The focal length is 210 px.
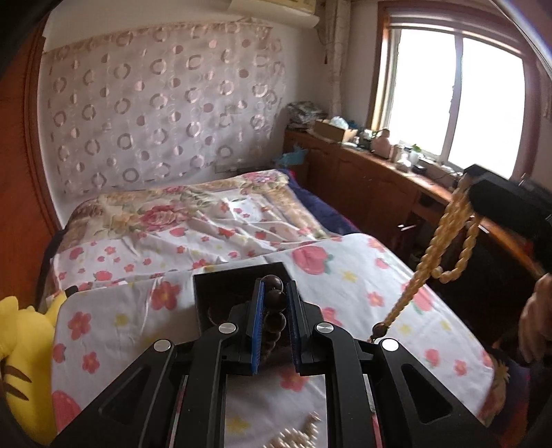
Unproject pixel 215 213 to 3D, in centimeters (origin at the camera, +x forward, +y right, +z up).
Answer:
(96.9, -28.2, 10.1)

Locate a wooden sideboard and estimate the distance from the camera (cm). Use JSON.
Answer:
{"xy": [373, 179], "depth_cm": 135.8}

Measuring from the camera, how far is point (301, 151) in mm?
1828

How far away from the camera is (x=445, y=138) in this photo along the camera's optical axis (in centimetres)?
112.7

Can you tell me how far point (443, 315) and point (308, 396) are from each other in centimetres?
29.9

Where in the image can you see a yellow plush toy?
(24,362)

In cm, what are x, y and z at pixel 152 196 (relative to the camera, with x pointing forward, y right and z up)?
(106.9, -71.2, 21.8)

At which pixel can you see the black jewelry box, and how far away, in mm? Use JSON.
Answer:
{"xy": [210, 296], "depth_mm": 279}

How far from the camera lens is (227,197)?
44.23 inches

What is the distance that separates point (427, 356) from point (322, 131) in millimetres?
1839

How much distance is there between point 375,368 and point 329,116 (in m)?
2.219

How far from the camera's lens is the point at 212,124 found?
1.684 metres

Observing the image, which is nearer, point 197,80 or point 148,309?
point 148,309

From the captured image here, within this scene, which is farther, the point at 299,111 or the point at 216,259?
the point at 299,111

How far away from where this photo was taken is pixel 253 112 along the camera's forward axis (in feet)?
5.833

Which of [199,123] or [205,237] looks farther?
[199,123]

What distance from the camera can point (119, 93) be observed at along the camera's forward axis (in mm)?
1077

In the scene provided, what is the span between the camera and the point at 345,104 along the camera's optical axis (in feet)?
5.827

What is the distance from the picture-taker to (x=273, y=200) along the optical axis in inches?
44.90

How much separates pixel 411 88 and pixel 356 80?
1.813 feet
